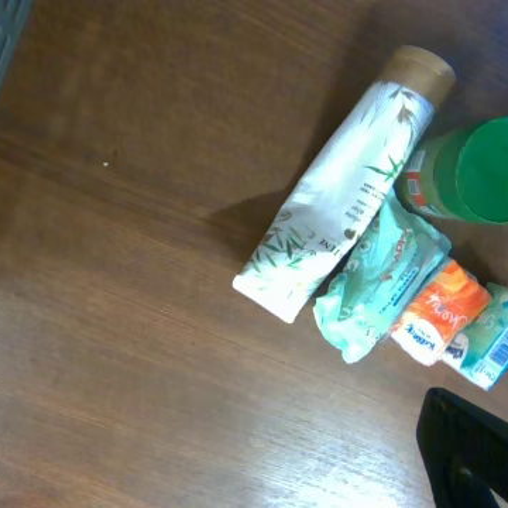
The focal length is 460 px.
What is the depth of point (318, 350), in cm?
38.3
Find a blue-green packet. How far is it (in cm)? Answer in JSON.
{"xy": [491, 343], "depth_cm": 33.3}
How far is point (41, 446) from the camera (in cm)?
38.7
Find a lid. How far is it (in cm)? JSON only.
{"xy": [507, 171], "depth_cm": 28.0}
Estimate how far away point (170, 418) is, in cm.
38.8
